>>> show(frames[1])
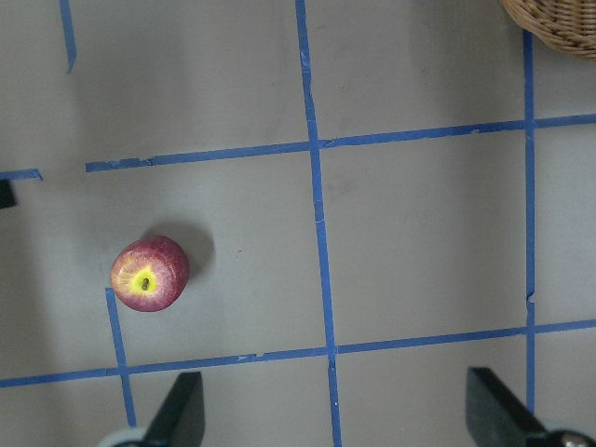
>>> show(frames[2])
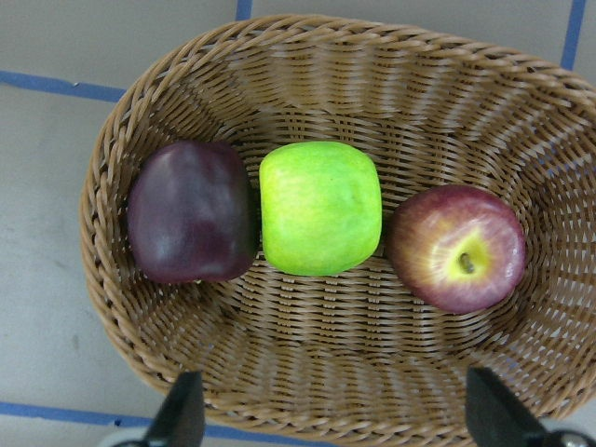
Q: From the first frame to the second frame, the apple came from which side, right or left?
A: left
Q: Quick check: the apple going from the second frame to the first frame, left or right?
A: left
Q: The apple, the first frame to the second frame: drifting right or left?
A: right
